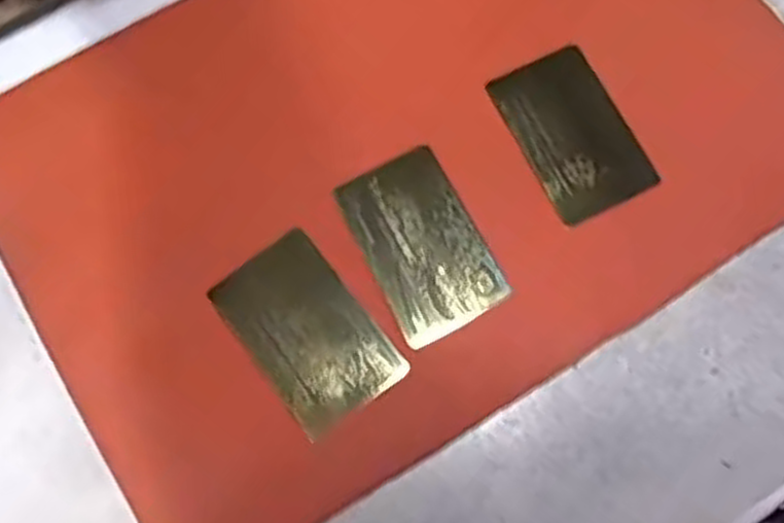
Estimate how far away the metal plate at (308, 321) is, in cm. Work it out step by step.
Edges: (254, 255), (363, 406)
Physical size ≈ 8.4 cm
Size in pixels = √((363 - 254)² + (406 - 255)²) = 186 px
Focal length ≈ 830 px
Depth = focal length × physical size / size in pixels = 830 × 8.4 / 186 = 37.5 cm
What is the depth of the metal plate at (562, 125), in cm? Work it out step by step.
Edges: (533, 61), (616, 206)
Physical size ≈ 8.1 cm
Size in pixels = √((616 - 533)² + (206 - 61)²) = 167 px
Depth = focal length × physical size / size in pixels = 830 × 8.1 / 167 = 40.3 cm
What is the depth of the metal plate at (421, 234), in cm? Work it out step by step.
Edges: (382, 164), (464, 326)
Physical size ≈ 8.5 cm
Size in pixels = √((464 - 382)² + (326 - 164)²) = 182 px
Depth = focal length × physical size / size in pixels = 830 × 8.5 / 182 = 38.8 cm
